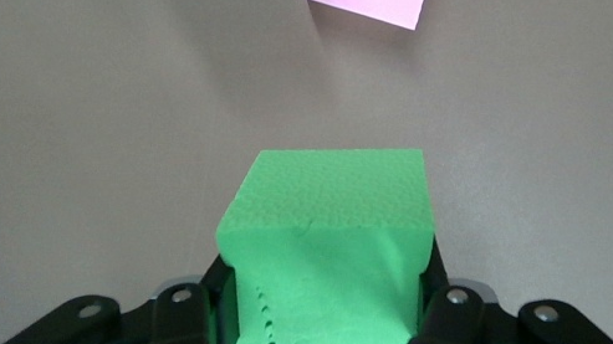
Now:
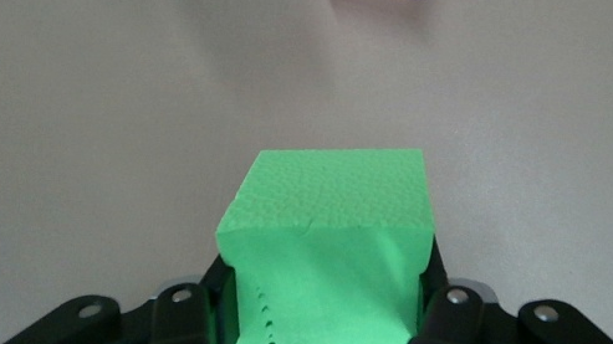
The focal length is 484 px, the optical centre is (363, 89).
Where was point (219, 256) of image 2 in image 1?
on the gripper
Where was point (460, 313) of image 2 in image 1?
on the gripper
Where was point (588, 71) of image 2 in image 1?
[580, 104]
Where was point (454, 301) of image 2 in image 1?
on the gripper
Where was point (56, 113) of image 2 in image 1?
[26, 139]
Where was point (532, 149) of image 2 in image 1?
[522, 182]
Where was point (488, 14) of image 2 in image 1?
[478, 44]
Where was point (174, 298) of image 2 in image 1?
on the gripper
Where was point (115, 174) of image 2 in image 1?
[88, 203]
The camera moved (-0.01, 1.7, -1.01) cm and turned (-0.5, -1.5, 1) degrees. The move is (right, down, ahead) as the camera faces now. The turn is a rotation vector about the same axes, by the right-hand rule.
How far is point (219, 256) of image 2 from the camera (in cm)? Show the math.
Match in image 1: it moves with the camera, so can't triangulate
Estimated depth ~ 13.5 cm
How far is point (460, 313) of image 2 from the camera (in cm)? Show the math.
Match in image 1: it moves with the camera, so can't triangulate
Estimated depth ~ 10.9 cm
